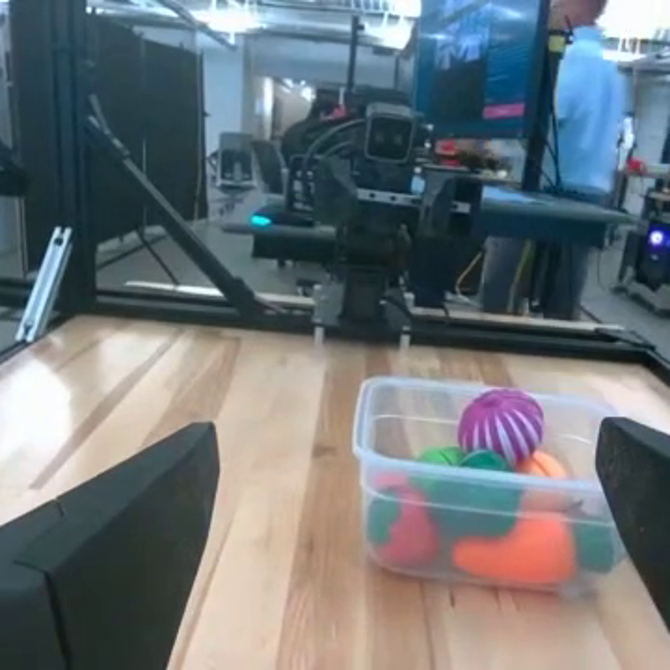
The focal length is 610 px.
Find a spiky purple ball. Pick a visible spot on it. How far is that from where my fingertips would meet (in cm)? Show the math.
Where the fingertips would meet: pixel (410, 443), depth ≈ 10.9 cm
Spiky purple ball: pixel (501, 427), depth ≈ 37.1 cm
Forward = object depth − fingertip depth = 37.1 − 10.9 = 26.2 cm
Right of the fingertips ≈ 8.1 cm
Down from the fingertips ≈ 3.5 cm
Total distance = √(forward² + right² + down²) = √(26.2² + 8.1² + 3.5²) = 27.6 cm
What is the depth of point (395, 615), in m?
0.332
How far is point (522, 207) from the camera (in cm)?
115.4
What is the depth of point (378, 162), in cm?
58.2
